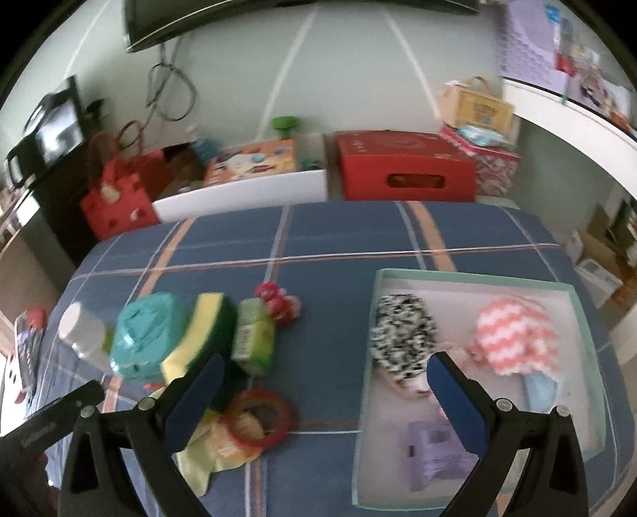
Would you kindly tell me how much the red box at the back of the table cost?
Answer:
Sorry, the photo can't show its price.
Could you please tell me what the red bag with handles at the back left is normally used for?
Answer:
It is normally used for carrying things.
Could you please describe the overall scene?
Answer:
Two black grippers reach over a table covered with a blue plaid cloth. Assorted small items sit on the left, and a pale tray on the right holds fabric pieces and a purple packet. Behind the table are boxes, a red bag and a wall with a screen mounted on it.
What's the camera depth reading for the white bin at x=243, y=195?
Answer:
Roughly 18.0 inches
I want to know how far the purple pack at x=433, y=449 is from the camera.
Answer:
Roughly 5.5 inches
